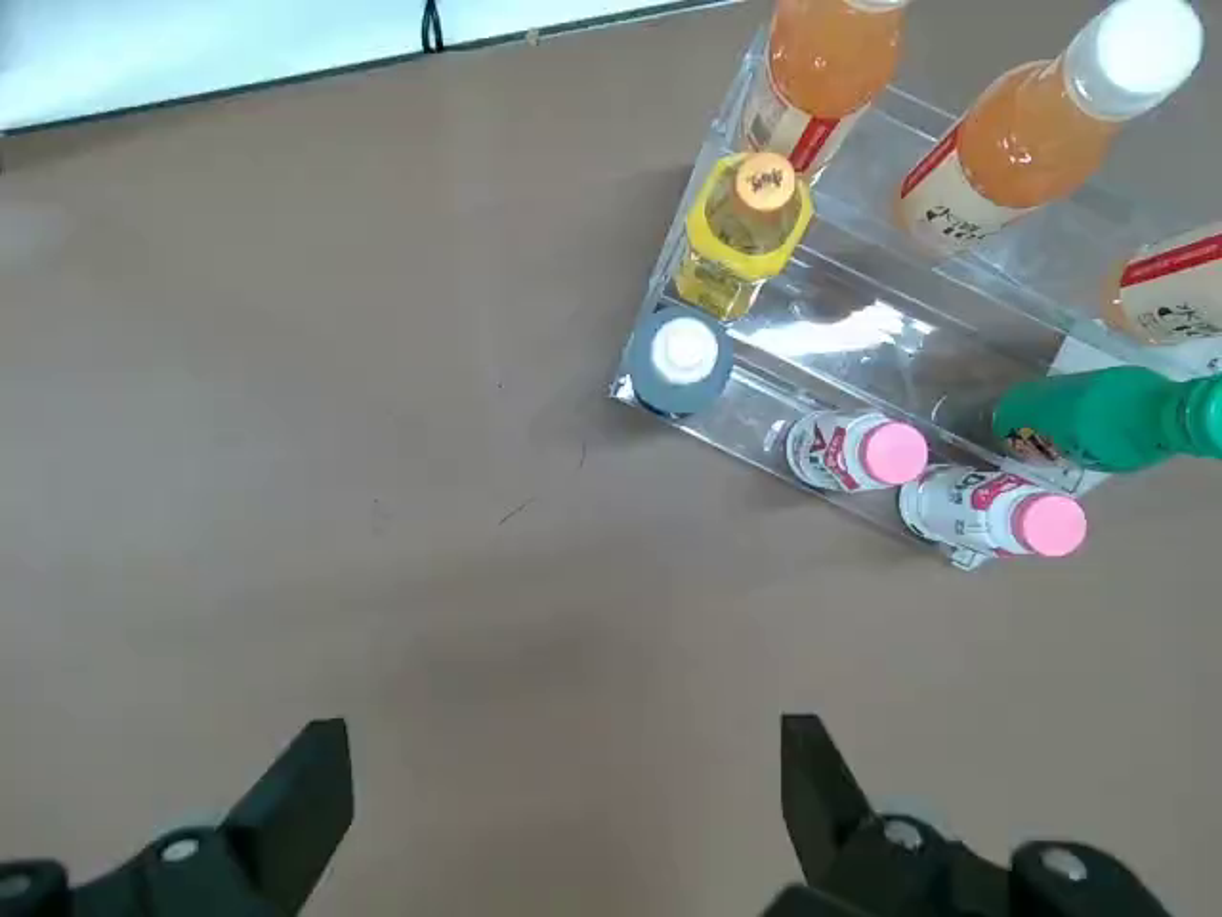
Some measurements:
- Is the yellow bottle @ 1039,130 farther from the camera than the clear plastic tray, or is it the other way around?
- The clear plastic tray.
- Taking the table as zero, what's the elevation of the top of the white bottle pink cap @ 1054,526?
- Around 20.1 centimetres.
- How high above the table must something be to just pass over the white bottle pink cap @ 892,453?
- Around 20.2 centimetres.
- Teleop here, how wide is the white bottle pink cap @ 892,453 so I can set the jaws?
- Around 4.1 centimetres.
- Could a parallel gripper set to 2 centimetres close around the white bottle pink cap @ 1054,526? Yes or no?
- No.
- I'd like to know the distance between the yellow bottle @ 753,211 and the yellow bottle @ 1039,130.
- Around 12.3 centimetres.
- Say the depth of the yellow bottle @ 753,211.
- Around 35.2 centimetres.
